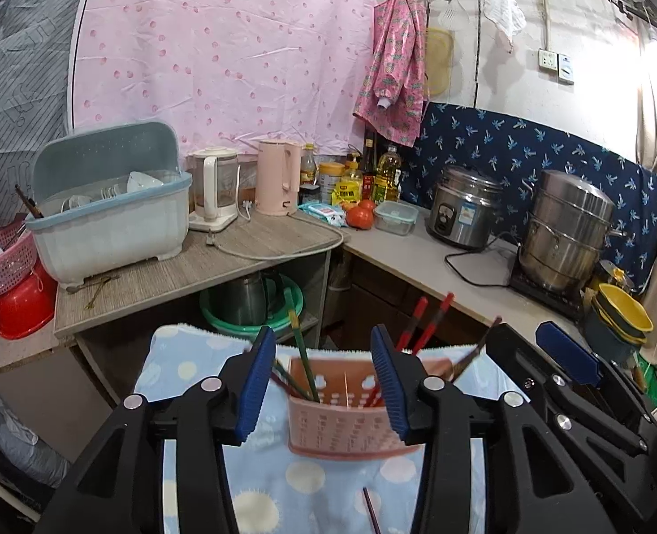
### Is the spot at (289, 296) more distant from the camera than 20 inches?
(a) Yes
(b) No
(a) Yes

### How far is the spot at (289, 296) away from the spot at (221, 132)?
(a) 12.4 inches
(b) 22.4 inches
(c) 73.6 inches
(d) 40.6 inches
(b) 22.4 inches

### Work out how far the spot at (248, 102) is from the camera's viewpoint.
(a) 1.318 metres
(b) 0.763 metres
(b) 0.763 metres

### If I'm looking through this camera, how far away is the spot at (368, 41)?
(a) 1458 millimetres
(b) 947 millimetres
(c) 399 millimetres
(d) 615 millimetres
(b) 947 millimetres

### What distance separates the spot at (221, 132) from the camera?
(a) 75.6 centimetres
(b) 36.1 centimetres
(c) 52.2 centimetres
(a) 75.6 centimetres

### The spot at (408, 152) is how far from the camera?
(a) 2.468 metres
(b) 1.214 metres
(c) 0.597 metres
(b) 1.214 metres

